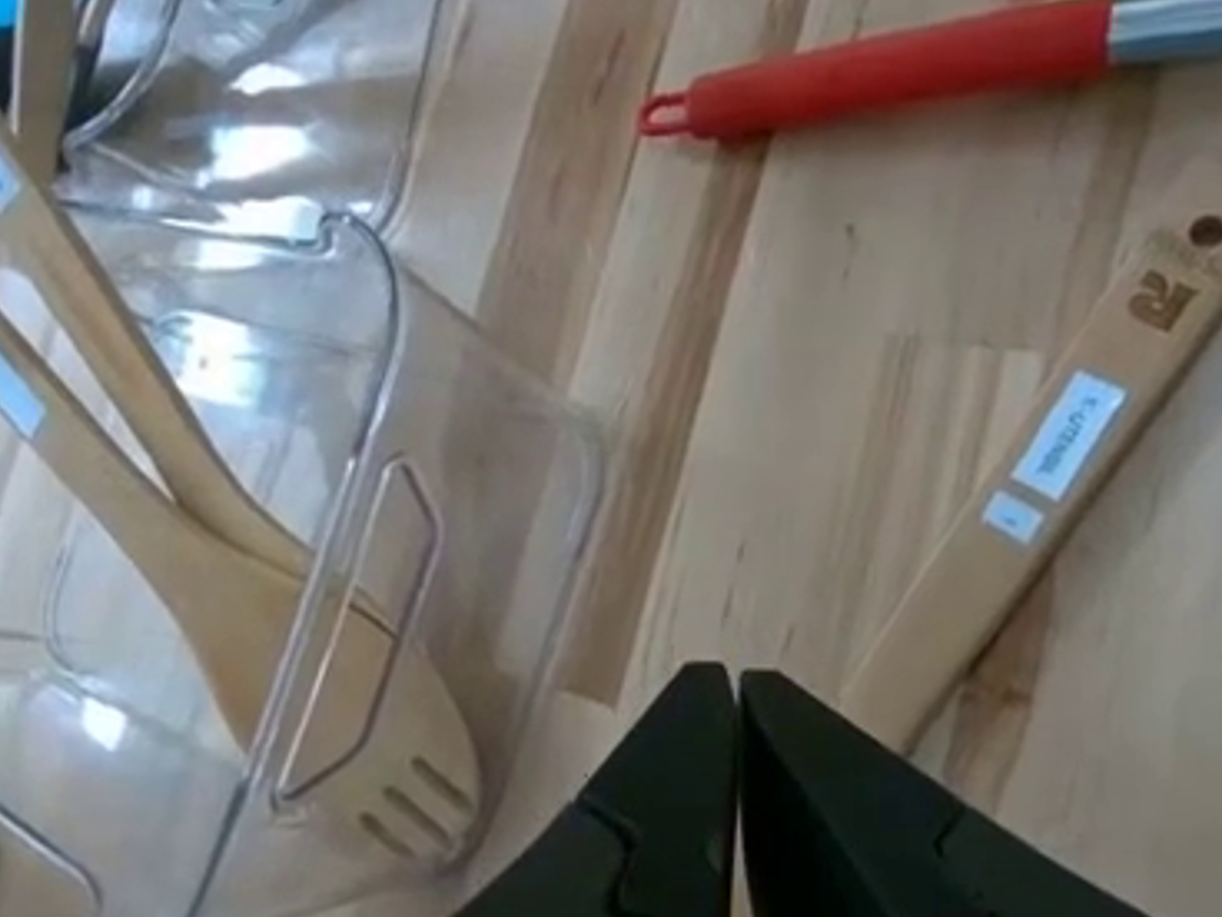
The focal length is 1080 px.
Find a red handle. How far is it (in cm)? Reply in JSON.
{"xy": [1024, 44], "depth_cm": 25.9}
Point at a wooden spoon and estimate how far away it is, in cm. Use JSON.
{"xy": [403, 785], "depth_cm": 30.1}
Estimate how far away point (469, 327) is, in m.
0.350
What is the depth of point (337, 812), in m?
0.294
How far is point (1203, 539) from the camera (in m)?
0.236
